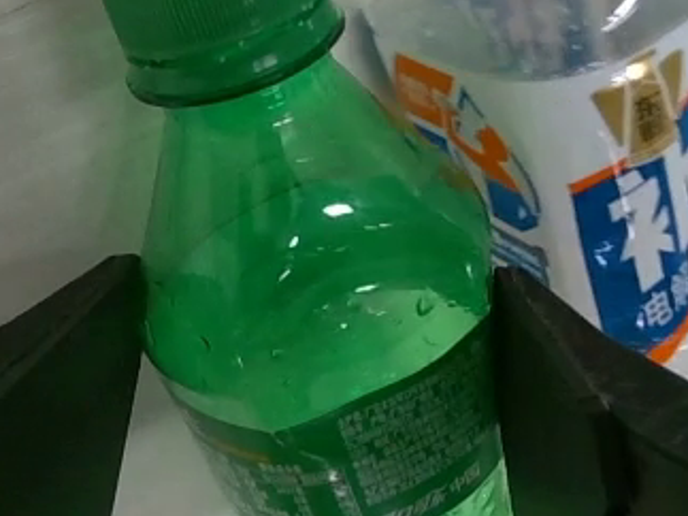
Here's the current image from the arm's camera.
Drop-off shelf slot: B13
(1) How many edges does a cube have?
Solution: A cube has 12 edges.
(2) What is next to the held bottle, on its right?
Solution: Another bottle, with a white, blue and orange label, is on its right.
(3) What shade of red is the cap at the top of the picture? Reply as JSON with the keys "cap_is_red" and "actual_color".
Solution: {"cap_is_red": false, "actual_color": "green"}
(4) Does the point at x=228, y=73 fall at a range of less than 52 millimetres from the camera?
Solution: no
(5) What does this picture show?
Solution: A close-up of a green plastic bottle between two dark gripper fingers, with a clear bottle with a white, blue and orange label beside it.
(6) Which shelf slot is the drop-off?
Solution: The drop-off is shelf slot B13.
